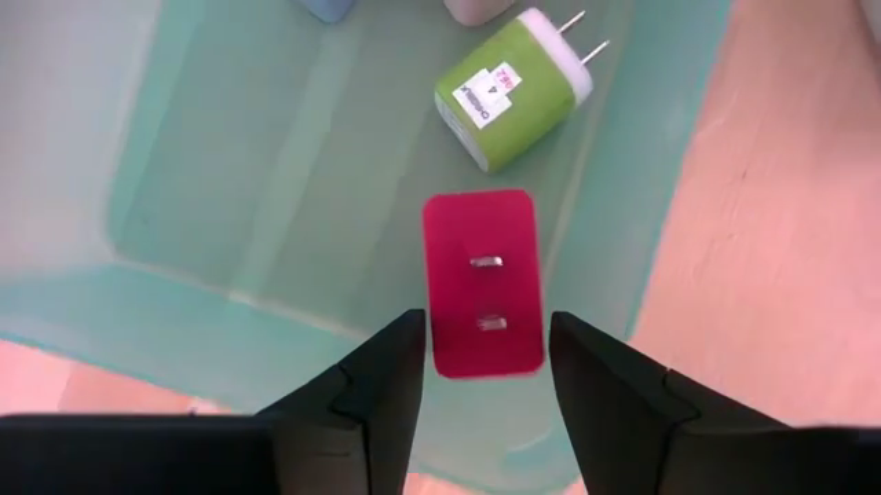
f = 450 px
Which side would I find the prong located at (600,47) on relative to my fingers, left or right?

Right

Which side would I find the green charger located at (518,84) on relative to my fingers, left or right?

Right

what's the forward distance to the prong located at (600,47) from the fingertips along the approach axis
Report lengths in inches.

Approx. 3 inches

Does the TCP fall short of the green charger located at (518,84) after 3 inches along its heading? (yes/no)

No

